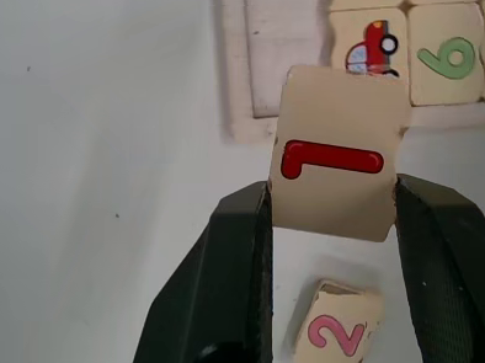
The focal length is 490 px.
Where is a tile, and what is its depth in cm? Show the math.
Location: (447, 32)
Edges: (445, 5), (447, 104)
Size in pixels = √((447 − 445)² + (104 − 5)²) = 99 px
True size ≈ 3.5 cm
Distance = focal length × true size / size in pixels = 490 × 3.5 / 99 = 17.3 cm
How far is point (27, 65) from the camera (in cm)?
16.6
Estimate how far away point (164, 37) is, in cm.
16.9
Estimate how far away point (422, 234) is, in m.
0.083
